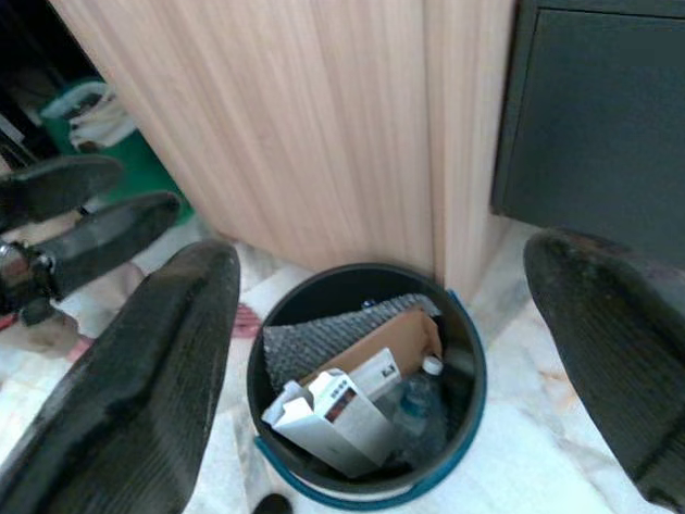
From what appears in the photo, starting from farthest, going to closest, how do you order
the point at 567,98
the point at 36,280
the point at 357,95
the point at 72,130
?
the point at 72,130 > the point at 567,98 > the point at 357,95 > the point at 36,280

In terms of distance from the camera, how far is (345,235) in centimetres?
66.7

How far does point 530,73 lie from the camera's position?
1.548 ft

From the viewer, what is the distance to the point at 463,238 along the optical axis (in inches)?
23.29

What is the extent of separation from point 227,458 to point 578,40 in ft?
2.58

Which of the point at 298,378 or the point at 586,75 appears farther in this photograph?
the point at 298,378

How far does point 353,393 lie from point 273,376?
11.1 cm

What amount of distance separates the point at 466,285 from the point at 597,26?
428 millimetres

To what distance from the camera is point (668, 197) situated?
50.8cm

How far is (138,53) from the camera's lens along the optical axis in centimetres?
57.7

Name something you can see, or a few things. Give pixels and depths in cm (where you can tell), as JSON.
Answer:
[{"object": "black bin", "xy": [462, 372]}, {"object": "brown box", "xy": [375, 347], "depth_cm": 59.1}, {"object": "white carton", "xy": [336, 420], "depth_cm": 52.3}, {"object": "bottle", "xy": [419, 392], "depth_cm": 63.0}]

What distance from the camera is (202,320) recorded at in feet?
0.23

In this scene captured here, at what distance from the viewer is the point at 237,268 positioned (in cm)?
9.7

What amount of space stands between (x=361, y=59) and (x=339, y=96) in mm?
59

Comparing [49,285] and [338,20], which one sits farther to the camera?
[338,20]

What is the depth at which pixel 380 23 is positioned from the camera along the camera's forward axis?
1.110 ft

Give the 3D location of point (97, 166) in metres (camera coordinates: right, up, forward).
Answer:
(-0.134, 0.049, 0.238)

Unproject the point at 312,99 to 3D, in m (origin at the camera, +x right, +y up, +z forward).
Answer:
(-0.032, 0.165, 0.459)
